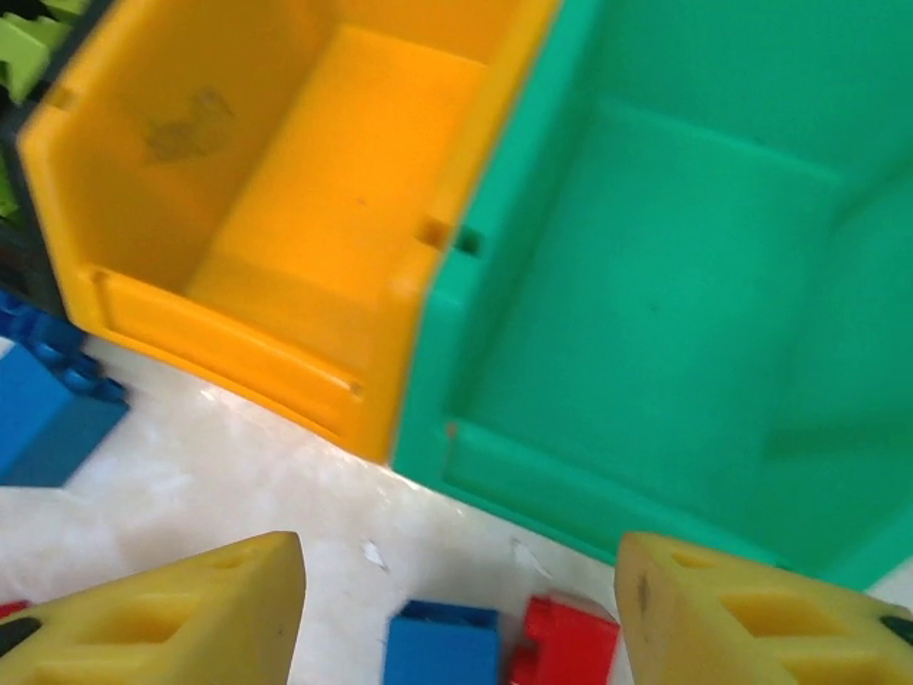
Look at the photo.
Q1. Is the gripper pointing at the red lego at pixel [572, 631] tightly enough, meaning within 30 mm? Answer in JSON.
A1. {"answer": false}

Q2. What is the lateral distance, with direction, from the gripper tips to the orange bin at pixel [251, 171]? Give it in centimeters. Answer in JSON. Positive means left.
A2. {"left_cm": 8.4}

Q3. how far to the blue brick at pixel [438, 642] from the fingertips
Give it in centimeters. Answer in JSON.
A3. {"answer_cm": 7.8}

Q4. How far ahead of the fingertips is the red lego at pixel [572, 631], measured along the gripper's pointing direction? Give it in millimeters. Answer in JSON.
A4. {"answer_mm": 36}

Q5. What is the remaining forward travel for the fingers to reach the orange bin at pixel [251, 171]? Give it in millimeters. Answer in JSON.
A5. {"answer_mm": 171}

